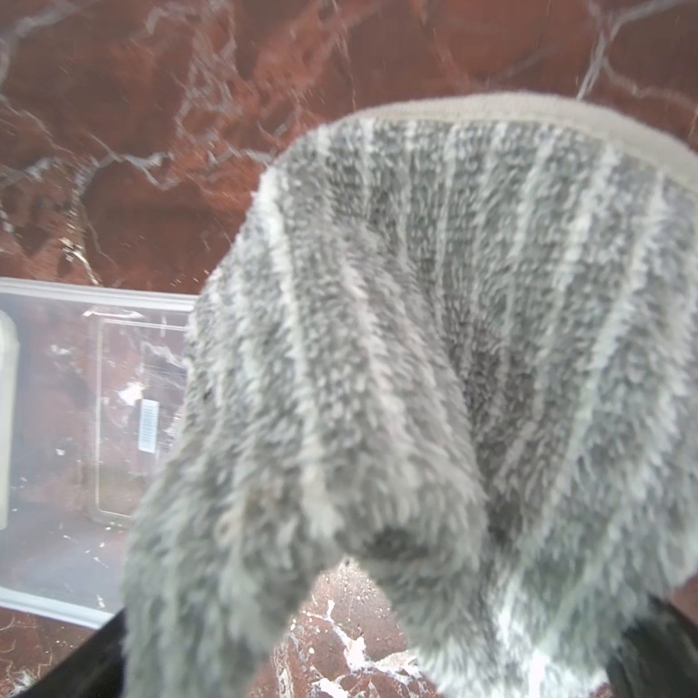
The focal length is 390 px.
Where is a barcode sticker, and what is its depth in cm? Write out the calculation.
Position in the image: (150, 408)
Edges: (146, 451), (150, 399)
Size in pixels = sqrt((150 - 146)**2 + (451 - 399)**2) = 52 px
True size ~ 3.6 cm
Distance = focal length * true size / size in pixels = 390 * 3.6 / 52 = 27.0 cm
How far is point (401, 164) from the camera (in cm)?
8.6
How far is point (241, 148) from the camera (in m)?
0.26
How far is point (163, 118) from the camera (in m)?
0.27
